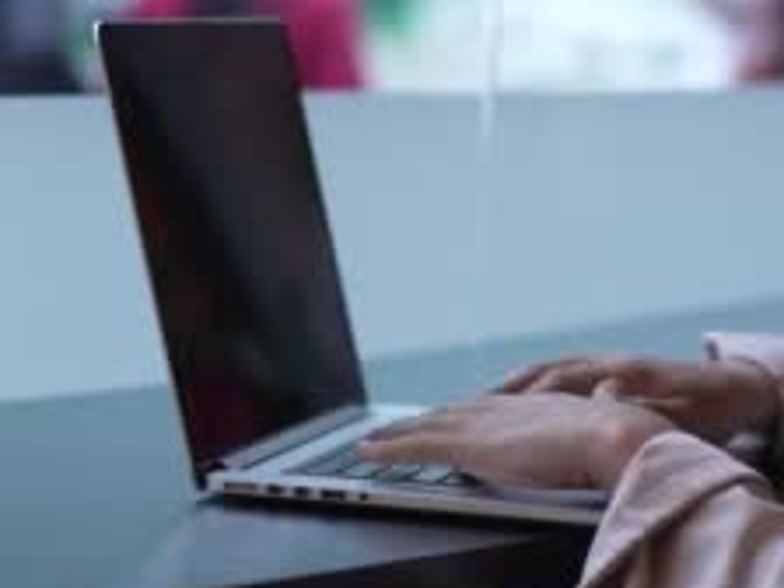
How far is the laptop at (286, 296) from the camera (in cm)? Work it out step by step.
Endpoints: (104, 23), (438, 518)
True span ≈ 33.5 cm
Apparent span = √((438 - 104)² + (518 - 23)²) = 597 px
Focal length ≈ 2850 px
Distance = focal length · true span / apparent span = 2850 · 33.5 / 597 = 159.9 cm
